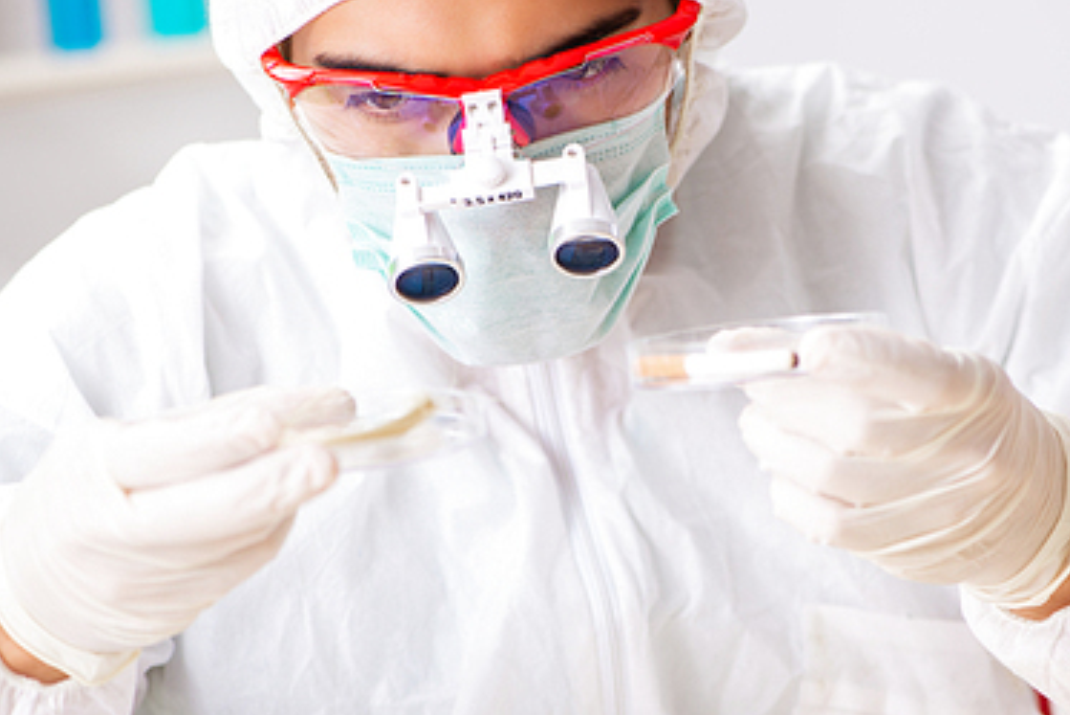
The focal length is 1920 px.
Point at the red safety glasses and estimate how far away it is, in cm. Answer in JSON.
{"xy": [520, 87], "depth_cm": 69.6}
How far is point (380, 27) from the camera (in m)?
0.709
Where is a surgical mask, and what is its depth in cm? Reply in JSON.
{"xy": [520, 242], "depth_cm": 72.2}
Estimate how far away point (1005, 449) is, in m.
0.654
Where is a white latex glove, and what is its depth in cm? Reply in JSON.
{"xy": [147, 524], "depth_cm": 62.8}
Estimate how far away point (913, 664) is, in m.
0.802
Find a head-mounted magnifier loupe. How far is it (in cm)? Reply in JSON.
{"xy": [500, 188], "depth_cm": 68.9}
